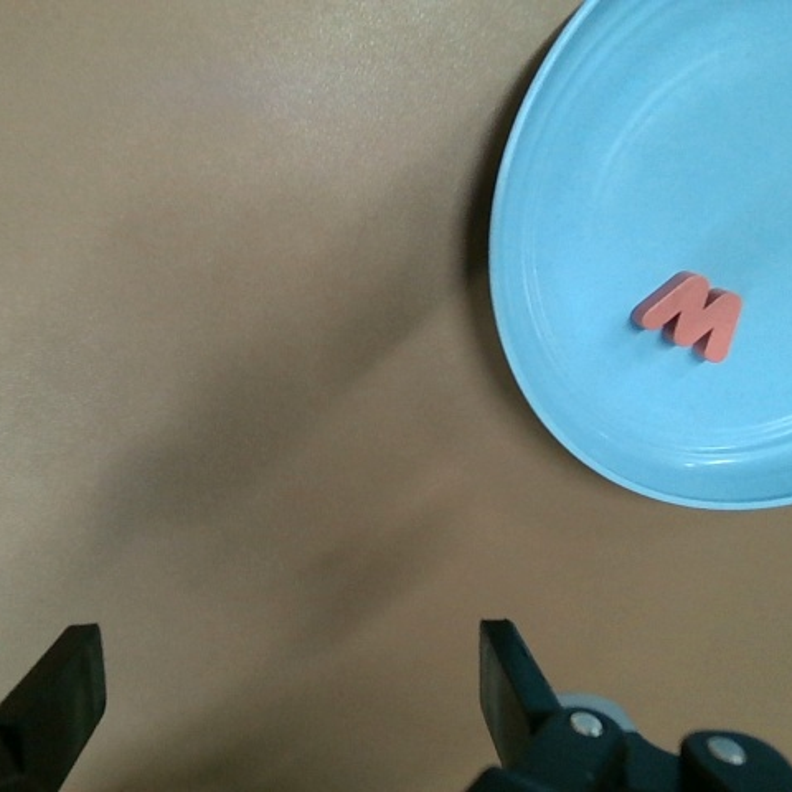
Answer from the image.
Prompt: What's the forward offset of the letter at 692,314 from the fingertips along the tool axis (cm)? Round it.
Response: 7

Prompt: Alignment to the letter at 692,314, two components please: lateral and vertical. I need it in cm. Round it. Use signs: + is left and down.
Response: [-14, -8]

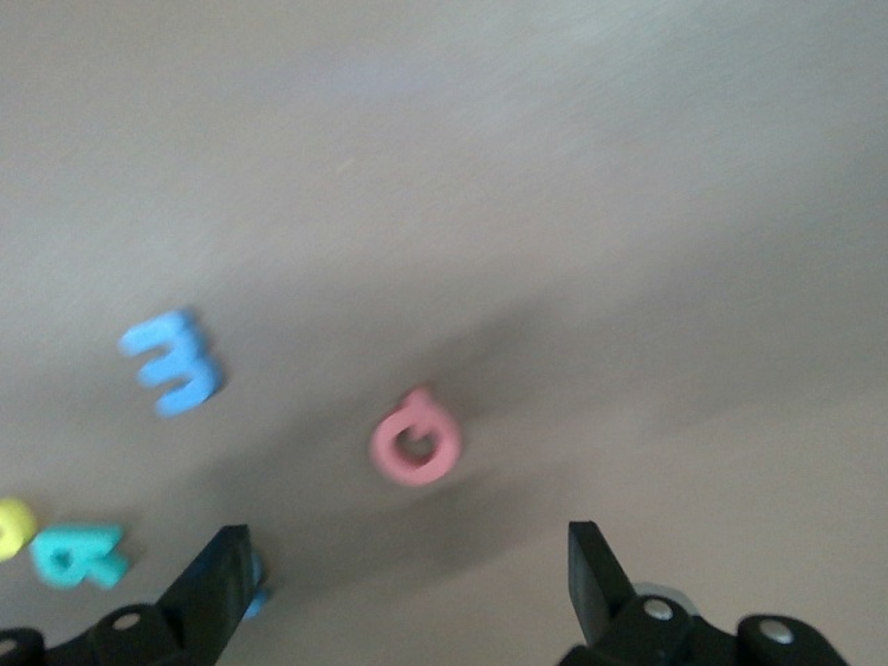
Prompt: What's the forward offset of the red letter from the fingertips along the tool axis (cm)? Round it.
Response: 5

